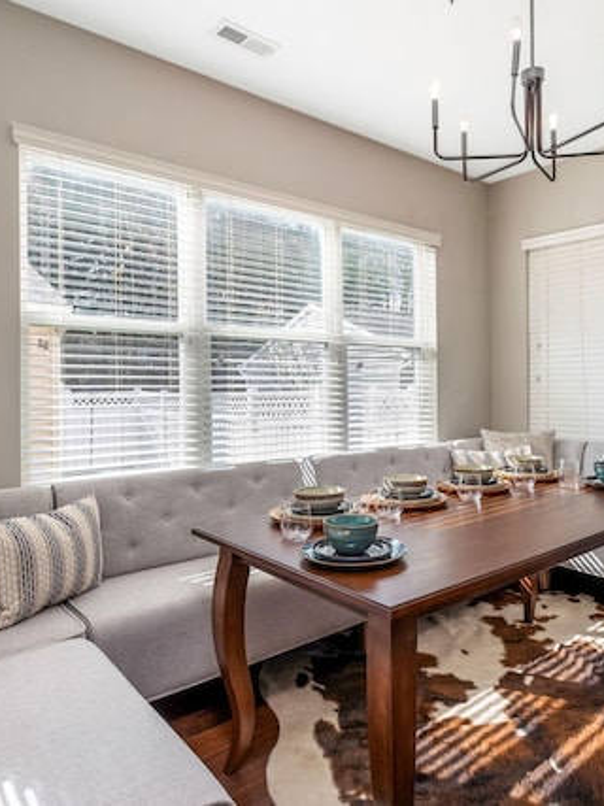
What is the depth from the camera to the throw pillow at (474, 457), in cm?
370.1
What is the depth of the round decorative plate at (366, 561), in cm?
146.7
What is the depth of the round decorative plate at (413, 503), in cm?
206.2
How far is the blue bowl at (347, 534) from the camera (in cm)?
145.2
